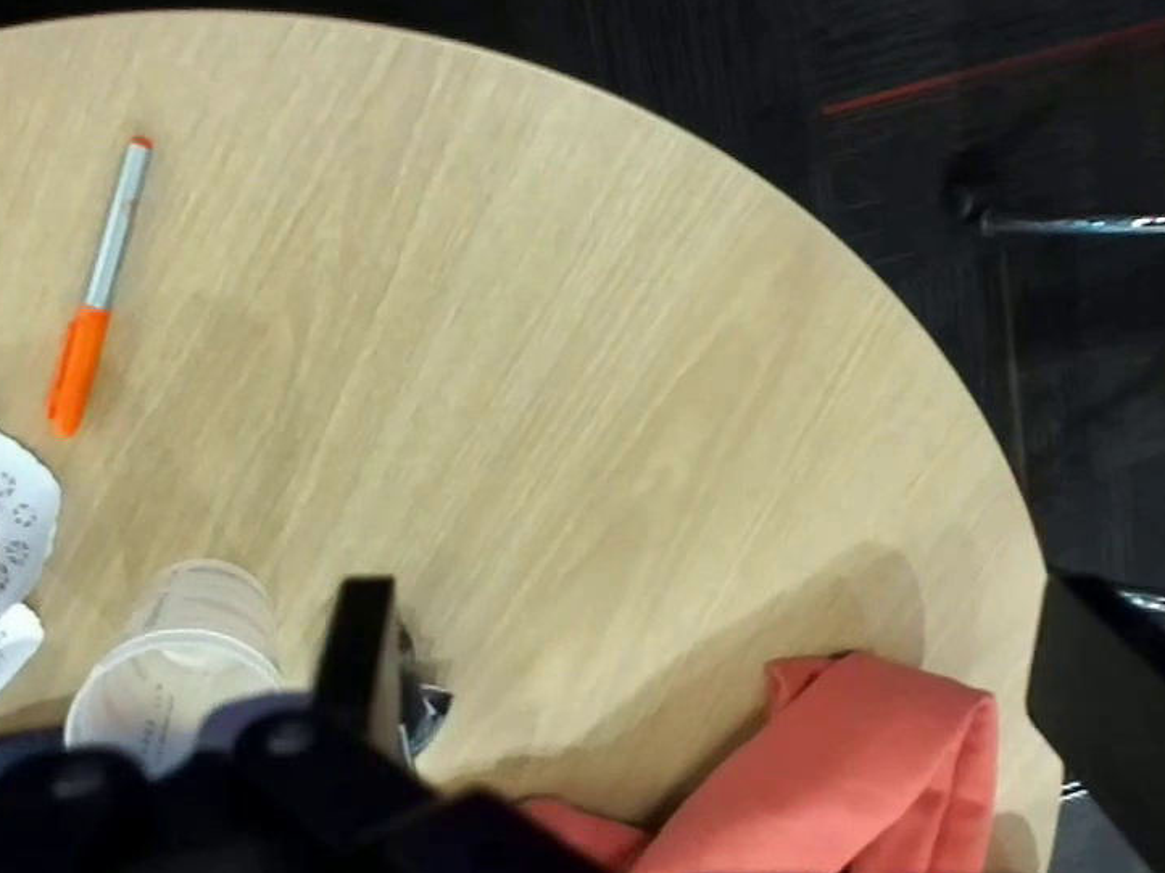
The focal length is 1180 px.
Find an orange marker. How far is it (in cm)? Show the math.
Pixel: (89, 324)
Edges: (58, 433), (142, 137)
Size in pixels = sqrt((142 - 58)**2 + (433 - 137)**2) = 308 px
Real size ~ 13.9 cm
Depth = focal length * real size / size in pixels = 1180 * 13.9 / 308 = 53.3 cm
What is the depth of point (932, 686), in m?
0.629
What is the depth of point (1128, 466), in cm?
162.6
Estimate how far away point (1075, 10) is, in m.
1.400
